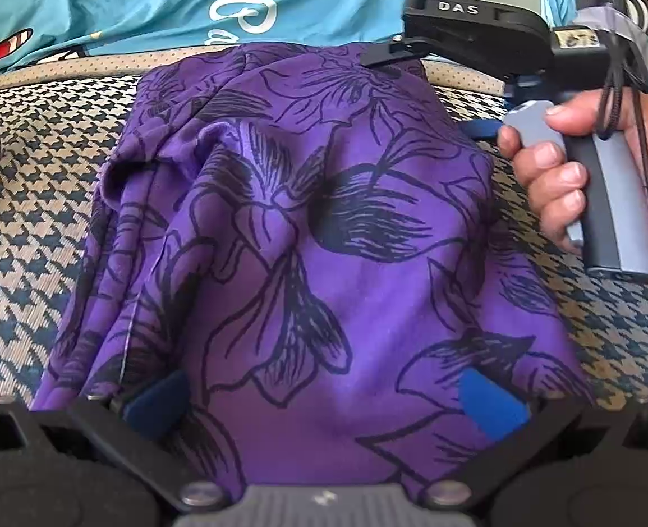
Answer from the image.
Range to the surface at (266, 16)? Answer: Depth: 40.8 cm.
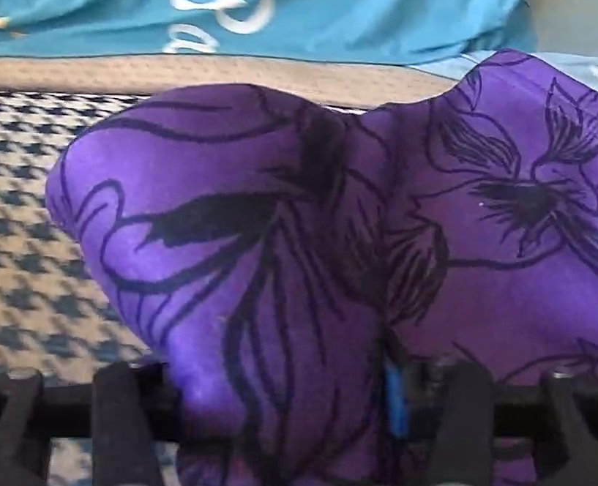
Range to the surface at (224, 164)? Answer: Depth: 12.4 cm.
